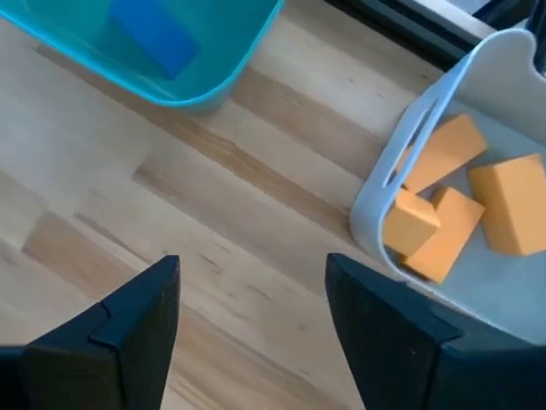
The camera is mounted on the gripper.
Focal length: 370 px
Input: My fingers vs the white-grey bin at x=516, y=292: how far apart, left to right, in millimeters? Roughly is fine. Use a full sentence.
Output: Measured left/right from the fingertips, the white-grey bin sits 204 millimeters right.
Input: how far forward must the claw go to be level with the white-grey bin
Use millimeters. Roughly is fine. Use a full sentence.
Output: Depth-wise, along the approach, the white-grey bin lies in front of the fingers by 131 millimeters.
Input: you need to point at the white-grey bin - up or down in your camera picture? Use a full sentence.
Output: To face the white-grey bin head-on, the arm should shift in its camera frame down.
